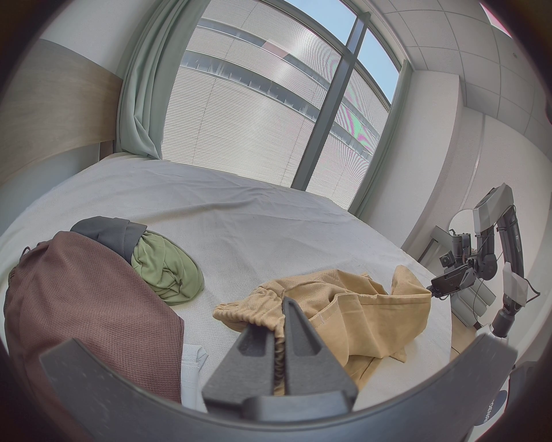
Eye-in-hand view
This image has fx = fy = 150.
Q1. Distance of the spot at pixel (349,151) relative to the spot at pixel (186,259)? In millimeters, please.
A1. 1890mm

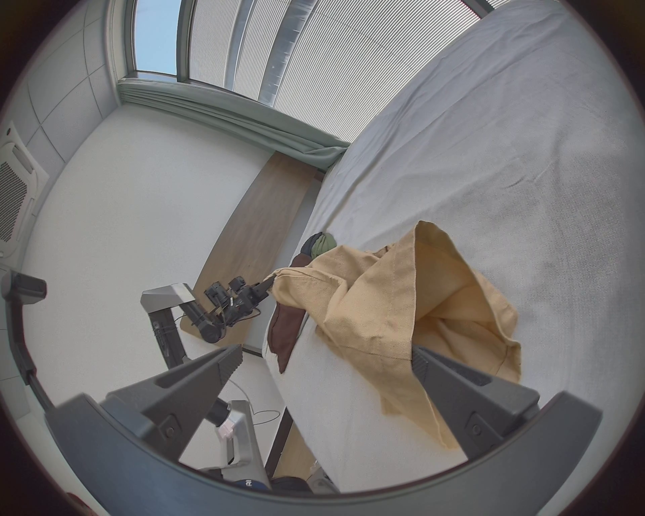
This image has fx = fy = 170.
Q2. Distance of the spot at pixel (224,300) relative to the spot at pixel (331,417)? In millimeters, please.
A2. 377mm

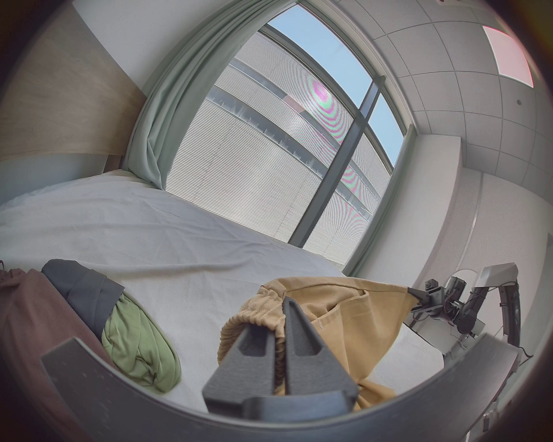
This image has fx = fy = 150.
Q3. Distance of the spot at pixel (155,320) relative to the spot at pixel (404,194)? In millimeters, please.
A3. 2605mm

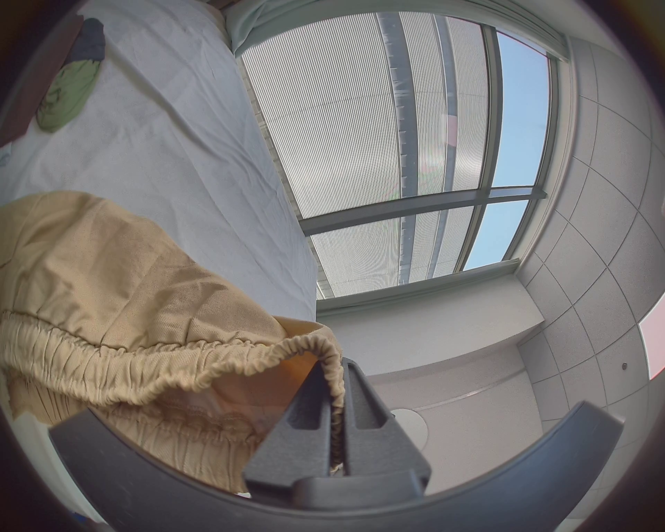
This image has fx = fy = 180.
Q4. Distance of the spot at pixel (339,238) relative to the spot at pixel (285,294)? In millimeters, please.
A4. 808mm

